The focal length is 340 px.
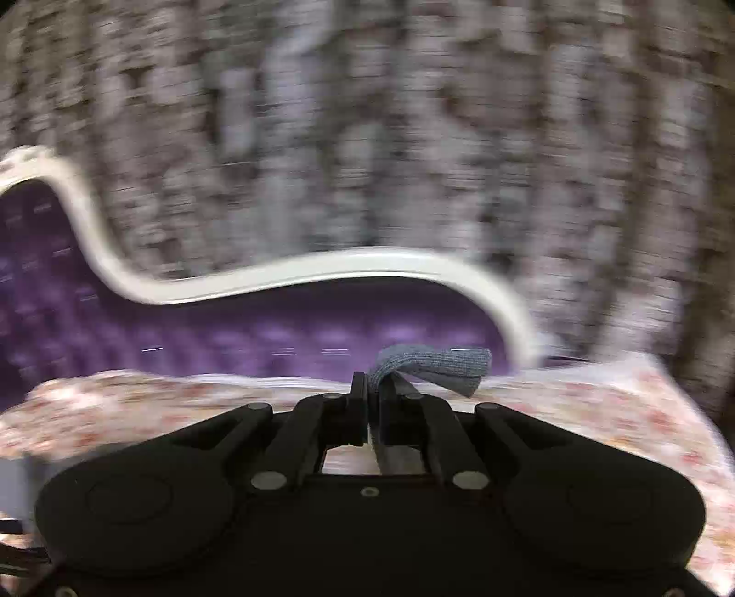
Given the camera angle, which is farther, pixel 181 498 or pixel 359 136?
pixel 359 136

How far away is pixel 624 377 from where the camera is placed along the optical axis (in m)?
0.415

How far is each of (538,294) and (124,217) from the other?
0.715 metres

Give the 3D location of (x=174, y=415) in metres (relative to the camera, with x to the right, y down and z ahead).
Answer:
(-0.287, 0.168, 0.420)

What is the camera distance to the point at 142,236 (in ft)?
1.669

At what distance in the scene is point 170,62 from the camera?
15.18 inches

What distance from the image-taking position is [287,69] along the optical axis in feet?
1.210

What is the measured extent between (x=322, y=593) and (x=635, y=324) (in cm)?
59.2

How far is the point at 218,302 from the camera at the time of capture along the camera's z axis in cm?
50.9

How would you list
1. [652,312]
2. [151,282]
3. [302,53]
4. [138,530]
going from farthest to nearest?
[151,282]
[652,312]
[302,53]
[138,530]

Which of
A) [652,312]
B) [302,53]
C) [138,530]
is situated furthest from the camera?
[652,312]

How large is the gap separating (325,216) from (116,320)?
45.5cm

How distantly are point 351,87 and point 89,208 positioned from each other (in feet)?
1.845

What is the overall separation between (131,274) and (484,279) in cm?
62.8

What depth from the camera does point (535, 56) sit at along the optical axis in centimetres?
31.6

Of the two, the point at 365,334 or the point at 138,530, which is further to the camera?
the point at 365,334

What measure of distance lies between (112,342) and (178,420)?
274 millimetres

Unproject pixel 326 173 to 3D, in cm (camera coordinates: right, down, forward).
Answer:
(-6.3, -17.7, 45.9)

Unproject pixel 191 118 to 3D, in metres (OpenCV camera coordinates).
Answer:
(-0.266, -0.268, 0.406)

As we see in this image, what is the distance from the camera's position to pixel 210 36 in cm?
35.5

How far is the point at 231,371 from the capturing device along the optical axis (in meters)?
0.518

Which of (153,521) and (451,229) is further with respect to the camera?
(451,229)

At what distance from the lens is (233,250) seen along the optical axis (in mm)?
508
